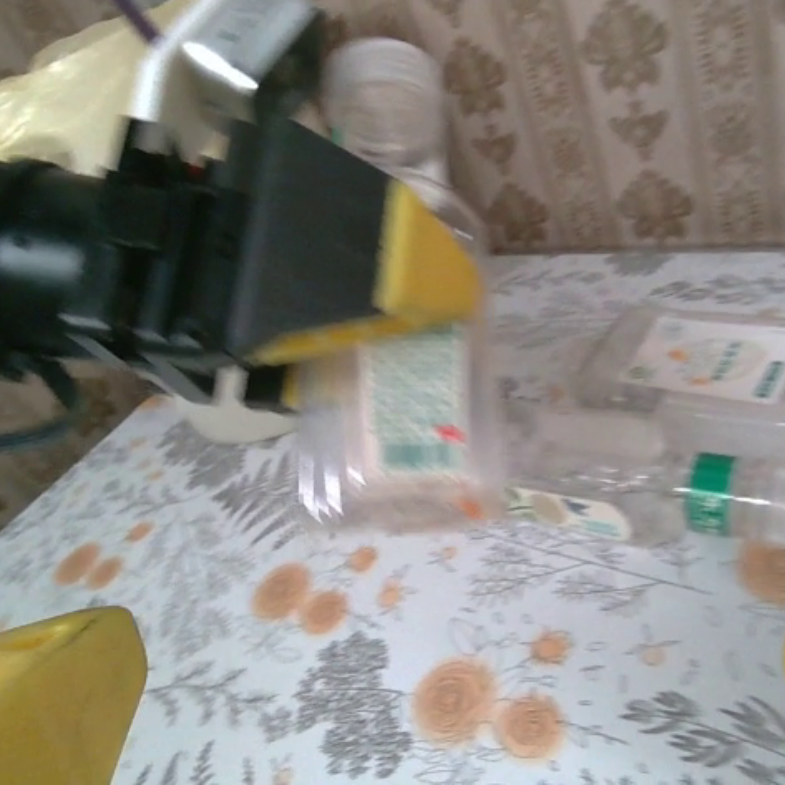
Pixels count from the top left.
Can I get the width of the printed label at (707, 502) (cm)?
1.9 centimeters
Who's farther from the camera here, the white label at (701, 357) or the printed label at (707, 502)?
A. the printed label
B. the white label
B
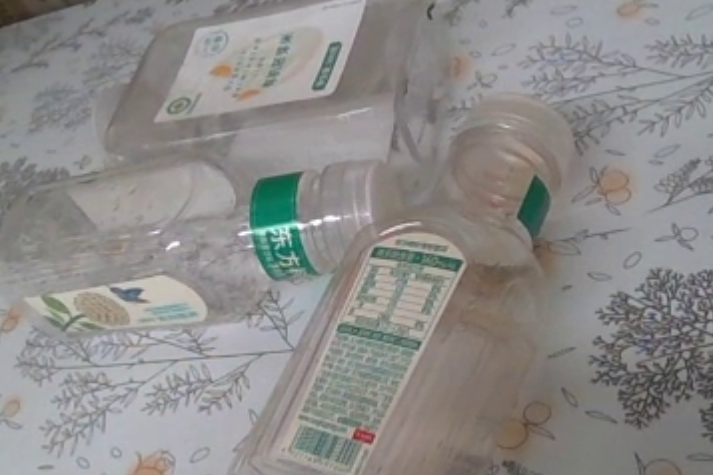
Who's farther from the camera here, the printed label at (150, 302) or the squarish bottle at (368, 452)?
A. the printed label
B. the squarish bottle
A
